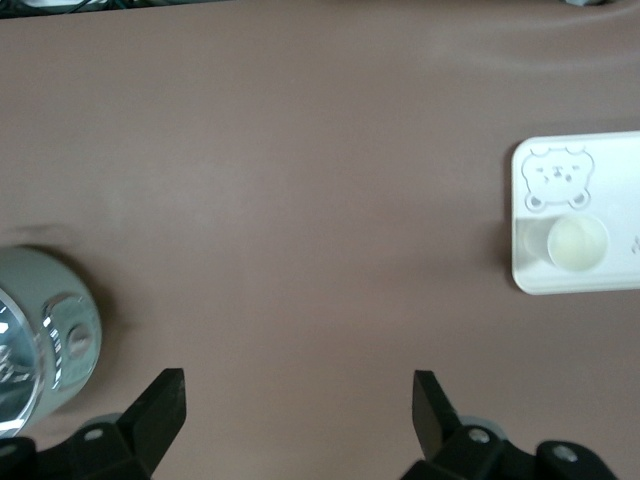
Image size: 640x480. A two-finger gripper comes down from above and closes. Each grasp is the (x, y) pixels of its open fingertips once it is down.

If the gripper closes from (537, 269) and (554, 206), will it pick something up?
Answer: Yes

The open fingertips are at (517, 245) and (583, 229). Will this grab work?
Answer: No

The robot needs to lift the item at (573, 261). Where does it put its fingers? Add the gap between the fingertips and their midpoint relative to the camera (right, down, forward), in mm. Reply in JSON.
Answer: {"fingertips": [[558, 274], [573, 207]], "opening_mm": 90, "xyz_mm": [320, -4, 507]}

